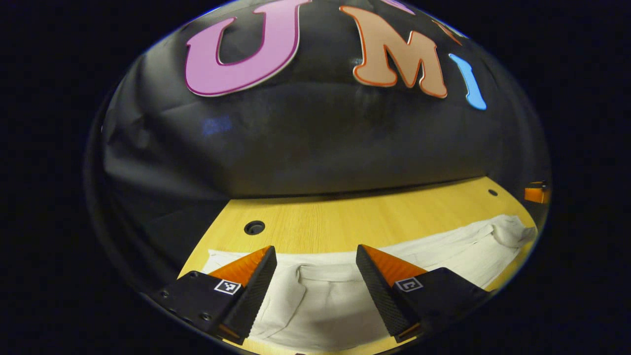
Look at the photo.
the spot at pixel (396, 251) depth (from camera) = 21 cm
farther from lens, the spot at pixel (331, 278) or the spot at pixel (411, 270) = the spot at pixel (331, 278)
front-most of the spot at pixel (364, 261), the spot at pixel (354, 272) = the spot at pixel (364, 261)
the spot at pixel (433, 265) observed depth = 16 cm
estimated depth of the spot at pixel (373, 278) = 8 cm
